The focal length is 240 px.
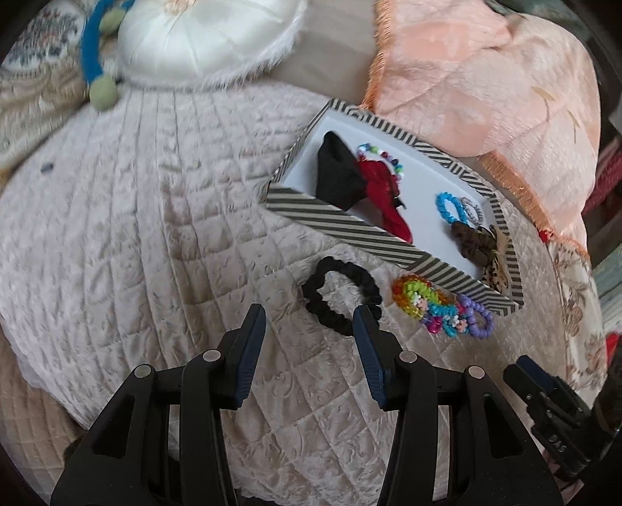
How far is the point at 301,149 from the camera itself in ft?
0.819

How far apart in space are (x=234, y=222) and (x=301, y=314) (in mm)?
97

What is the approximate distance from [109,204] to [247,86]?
1.032 ft

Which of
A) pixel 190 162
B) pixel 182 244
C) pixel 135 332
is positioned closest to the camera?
pixel 135 332

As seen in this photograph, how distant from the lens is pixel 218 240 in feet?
0.613

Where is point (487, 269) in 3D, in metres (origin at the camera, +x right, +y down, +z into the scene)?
(0.229, 0.018, 0.243)

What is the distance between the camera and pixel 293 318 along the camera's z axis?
0.554ft

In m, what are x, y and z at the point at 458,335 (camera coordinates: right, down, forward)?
(0.152, 0.081, 0.199)

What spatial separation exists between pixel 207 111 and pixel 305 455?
0.405 m

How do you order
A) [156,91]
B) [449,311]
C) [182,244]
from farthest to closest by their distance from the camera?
1. [156,91]
2. [449,311]
3. [182,244]

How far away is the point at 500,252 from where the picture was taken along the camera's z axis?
0.245 m

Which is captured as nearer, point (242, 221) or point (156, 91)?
point (242, 221)

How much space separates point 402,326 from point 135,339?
0.211 metres

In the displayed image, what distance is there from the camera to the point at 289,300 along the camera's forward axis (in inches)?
6.93

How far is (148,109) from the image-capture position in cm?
25.6

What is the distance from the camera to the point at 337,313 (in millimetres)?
170

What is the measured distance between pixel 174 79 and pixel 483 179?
657 millimetres

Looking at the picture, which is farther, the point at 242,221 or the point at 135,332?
the point at 242,221

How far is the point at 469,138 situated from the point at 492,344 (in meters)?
0.394

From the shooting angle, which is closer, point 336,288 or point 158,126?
point 336,288

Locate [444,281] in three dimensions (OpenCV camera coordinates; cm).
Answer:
(13.8, 2.6, 21.3)

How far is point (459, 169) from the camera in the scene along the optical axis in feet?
1.056

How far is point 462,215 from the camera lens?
0.296m
